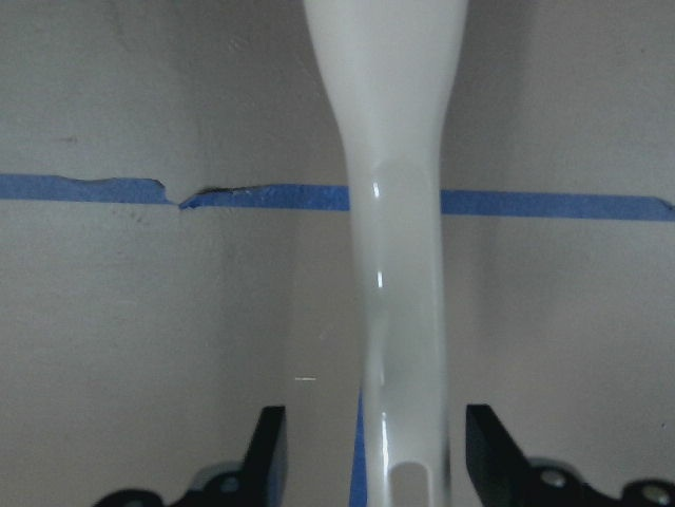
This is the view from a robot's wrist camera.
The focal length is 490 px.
In gripper coordinates, the offset from the fingertips to the brush handle at pixel 396,211 is zero centimetres to the right, seven centimetres up and four centimetres back.
